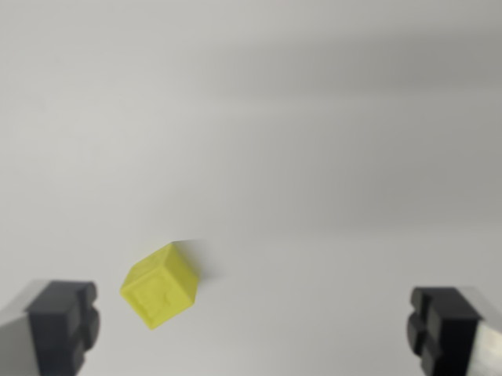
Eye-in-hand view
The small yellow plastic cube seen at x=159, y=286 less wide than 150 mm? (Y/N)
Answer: Y.
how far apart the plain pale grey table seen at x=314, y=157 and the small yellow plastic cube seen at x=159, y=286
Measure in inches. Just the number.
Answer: 8.1
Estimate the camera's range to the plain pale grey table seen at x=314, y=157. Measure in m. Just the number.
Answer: 0.420
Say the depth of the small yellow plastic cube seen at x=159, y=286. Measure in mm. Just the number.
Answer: 399
